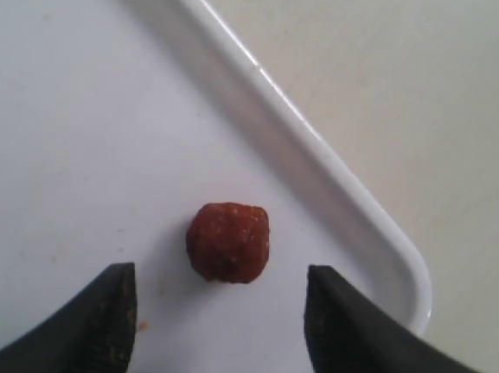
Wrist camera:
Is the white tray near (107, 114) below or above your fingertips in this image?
above
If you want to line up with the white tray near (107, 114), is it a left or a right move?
left
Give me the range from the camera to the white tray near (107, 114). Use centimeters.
about 14.3cm
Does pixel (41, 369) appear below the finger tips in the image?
yes
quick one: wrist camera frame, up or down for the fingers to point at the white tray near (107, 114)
up
